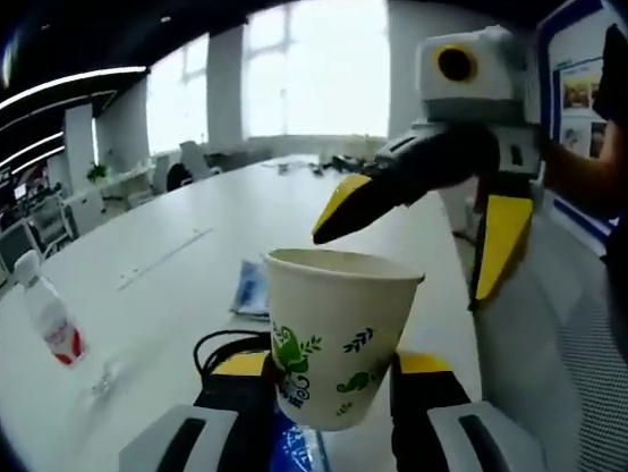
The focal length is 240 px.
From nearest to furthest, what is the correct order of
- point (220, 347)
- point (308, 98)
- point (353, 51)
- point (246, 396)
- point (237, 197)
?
1. point (246, 396)
2. point (220, 347)
3. point (237, 197)
4. point (353, 51)
5. point (308, 98)

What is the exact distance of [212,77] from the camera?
8.418ft

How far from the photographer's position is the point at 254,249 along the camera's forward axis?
18.52 inches

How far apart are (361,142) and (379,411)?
1705 millimetres

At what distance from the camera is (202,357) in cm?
22.9

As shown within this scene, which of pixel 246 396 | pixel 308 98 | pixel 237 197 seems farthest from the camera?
pixel 308 98

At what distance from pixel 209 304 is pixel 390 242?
1.198 feet

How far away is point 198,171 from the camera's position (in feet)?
6.068

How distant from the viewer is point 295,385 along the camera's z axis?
3.42 inches

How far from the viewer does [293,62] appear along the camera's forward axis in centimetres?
218.6

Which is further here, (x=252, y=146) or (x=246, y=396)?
(x=252, y=146)

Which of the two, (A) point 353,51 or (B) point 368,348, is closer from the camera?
(B) point 368,348

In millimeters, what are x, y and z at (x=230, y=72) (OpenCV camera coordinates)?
(-1095, -2131, 2452)

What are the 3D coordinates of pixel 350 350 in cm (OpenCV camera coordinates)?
(1.3, 4.1, 8.0)

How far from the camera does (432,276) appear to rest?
0.368 metres

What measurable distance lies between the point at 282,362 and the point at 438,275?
0.360 metres

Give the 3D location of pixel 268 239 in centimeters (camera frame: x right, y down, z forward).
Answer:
(-9.8, 0.8, 50.6)

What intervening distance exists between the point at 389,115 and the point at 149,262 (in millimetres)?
2322

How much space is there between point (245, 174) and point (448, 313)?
47.41 inches

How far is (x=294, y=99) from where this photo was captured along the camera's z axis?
2.371 m

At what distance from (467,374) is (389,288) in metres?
0.228

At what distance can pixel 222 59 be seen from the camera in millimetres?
2408

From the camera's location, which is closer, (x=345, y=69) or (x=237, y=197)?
(x=237, y=197)
